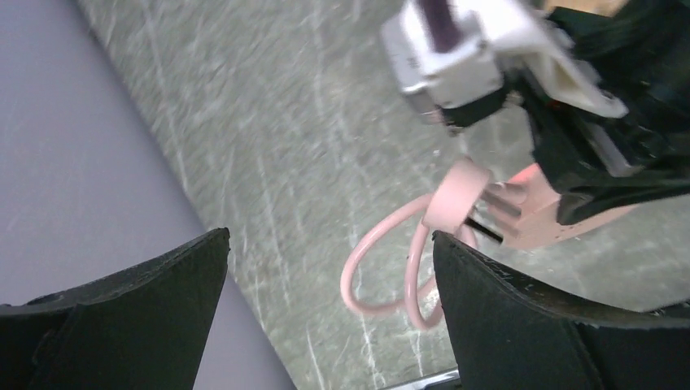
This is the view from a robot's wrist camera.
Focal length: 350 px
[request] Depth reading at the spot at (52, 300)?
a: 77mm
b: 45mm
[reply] a
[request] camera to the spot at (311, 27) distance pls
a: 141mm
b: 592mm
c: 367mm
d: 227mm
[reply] c
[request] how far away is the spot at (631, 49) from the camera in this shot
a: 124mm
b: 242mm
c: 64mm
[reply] a
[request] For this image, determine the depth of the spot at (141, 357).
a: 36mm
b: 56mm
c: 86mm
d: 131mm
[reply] c
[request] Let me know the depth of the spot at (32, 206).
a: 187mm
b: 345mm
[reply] b
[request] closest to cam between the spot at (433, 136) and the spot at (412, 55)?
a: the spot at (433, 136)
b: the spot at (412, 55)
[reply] b
